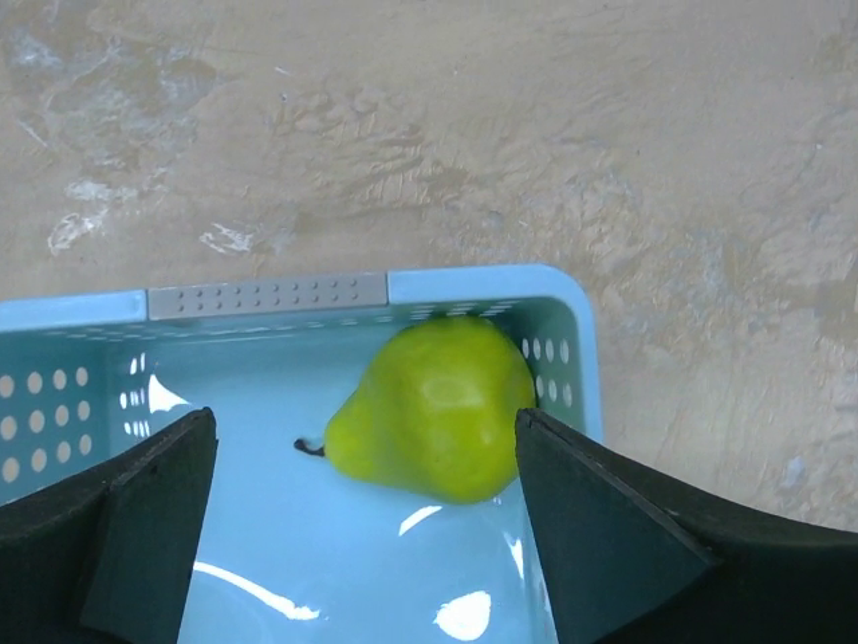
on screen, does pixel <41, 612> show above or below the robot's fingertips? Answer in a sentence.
In the shot, pixel <41, 612> is below the robot's fingertips.
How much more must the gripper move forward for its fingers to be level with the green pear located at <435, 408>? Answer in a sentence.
In the gripper's forward direction, the gap from the tips to the green pear located at <435, 408> measures 37 mm.
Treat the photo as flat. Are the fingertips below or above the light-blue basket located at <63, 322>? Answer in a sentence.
In the photo, the fingertips are below the light-blue basket located at <63, 322>.
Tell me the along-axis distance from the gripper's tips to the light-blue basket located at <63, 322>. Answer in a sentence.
The axial distance from the jaws to the light-blue basket located at <63, 322> is 50 mm.
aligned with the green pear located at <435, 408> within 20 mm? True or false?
False.
